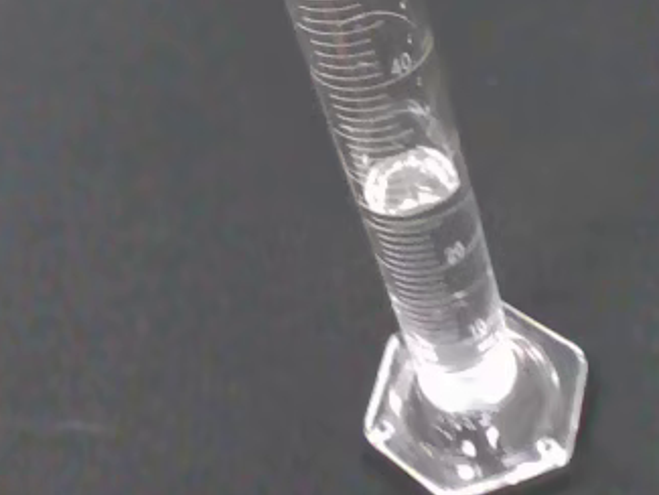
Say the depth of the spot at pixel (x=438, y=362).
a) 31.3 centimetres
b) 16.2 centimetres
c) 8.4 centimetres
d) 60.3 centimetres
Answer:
a
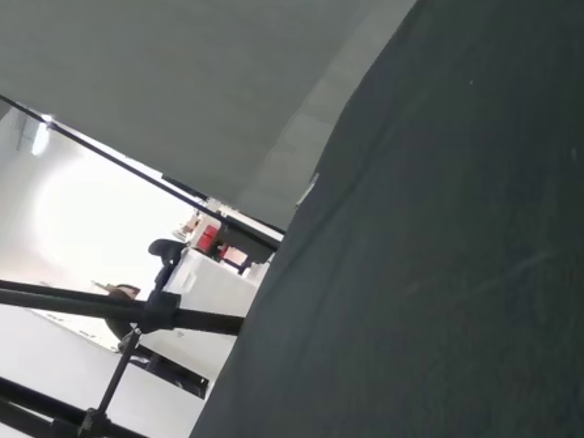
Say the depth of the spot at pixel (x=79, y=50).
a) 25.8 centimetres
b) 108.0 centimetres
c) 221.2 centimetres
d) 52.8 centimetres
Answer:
c
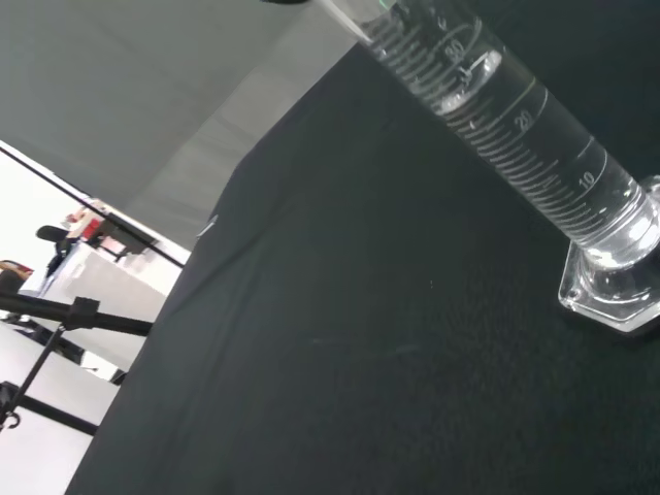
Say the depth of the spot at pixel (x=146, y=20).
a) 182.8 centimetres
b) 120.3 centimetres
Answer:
a
